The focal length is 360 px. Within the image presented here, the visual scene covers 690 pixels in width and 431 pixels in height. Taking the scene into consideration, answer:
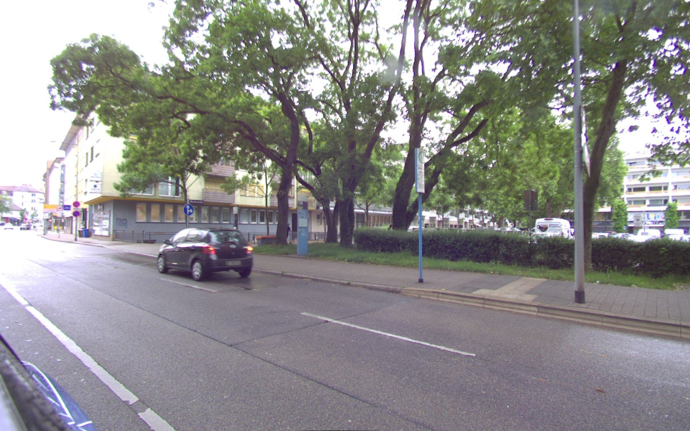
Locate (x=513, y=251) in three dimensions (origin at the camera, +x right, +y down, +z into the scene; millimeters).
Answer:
(6525, 1377, 13507)

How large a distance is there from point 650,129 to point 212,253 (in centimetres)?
1567

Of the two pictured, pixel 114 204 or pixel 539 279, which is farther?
pixel 114 204

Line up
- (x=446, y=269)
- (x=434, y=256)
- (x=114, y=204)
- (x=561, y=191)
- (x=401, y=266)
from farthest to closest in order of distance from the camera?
(x=561, y=191) > (x=114, y=204) > (x=434, y=256) > (x=401, y=266) > (x=446, y=269)

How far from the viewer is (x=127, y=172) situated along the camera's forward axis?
26167 mm

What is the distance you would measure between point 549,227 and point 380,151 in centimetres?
1497

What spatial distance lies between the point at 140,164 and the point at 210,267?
52.7ft

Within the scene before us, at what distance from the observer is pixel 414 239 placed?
1524 centimetres

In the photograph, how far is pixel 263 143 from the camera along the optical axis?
22.6m

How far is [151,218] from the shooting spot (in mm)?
34782

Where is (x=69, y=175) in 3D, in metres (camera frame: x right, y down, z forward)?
(-44.36, -6.17, 58.84)

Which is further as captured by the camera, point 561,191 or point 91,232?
point 561,191

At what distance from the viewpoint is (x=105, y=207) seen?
34.8m

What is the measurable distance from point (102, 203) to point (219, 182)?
1120 cm

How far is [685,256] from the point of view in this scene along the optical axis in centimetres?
1002

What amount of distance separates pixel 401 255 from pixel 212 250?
726 centimetres

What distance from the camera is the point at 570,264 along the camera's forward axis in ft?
39.5

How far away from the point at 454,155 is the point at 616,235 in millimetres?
9641

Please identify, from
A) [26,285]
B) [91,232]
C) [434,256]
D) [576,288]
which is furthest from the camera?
[91,232]

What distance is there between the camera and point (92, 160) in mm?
34650

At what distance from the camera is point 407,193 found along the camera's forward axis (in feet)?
69.4

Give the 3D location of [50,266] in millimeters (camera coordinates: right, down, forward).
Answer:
(-10738, 1875, 13291)

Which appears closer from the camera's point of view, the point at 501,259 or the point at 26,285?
the point at 26,285
